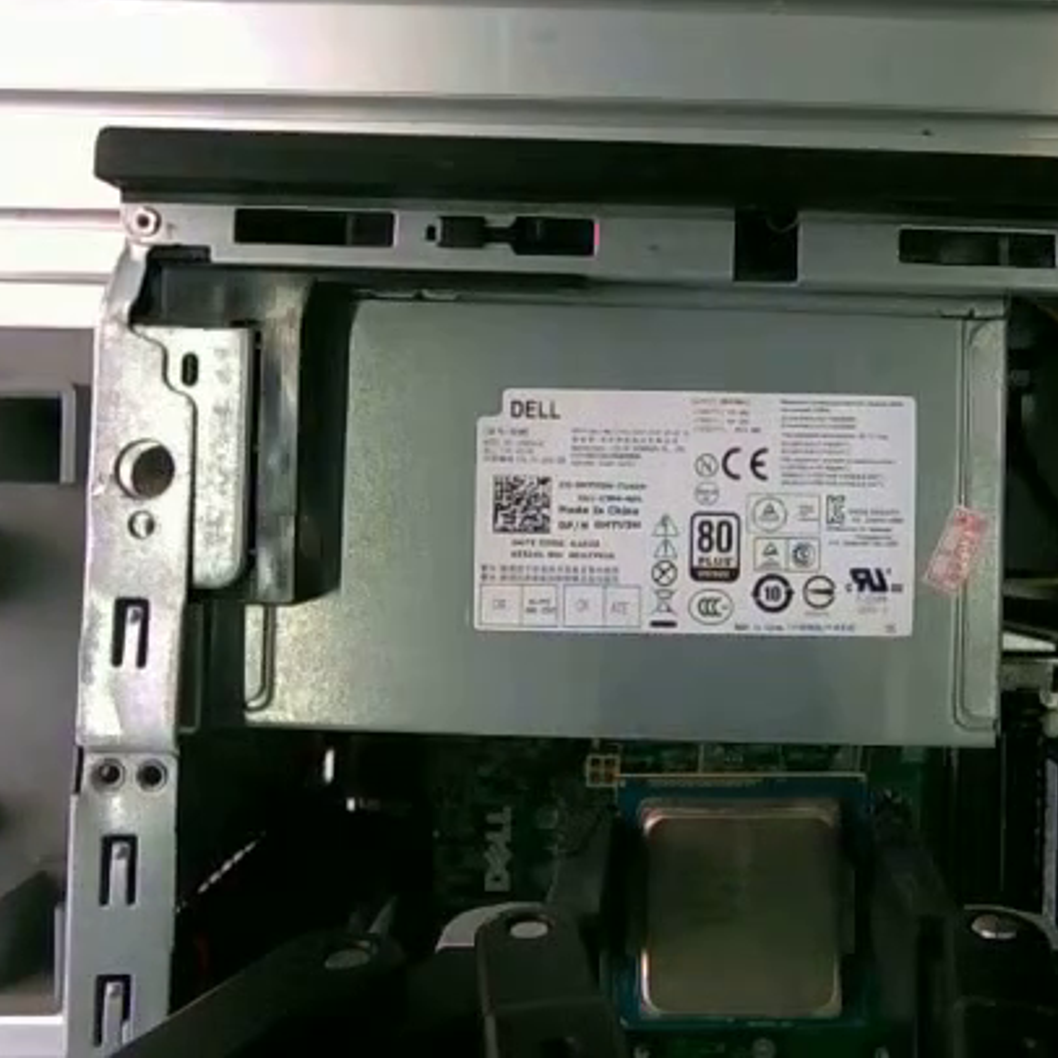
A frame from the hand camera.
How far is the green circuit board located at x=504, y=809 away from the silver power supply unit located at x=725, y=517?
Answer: 18.4 cm
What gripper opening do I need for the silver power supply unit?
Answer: 7.7 cm
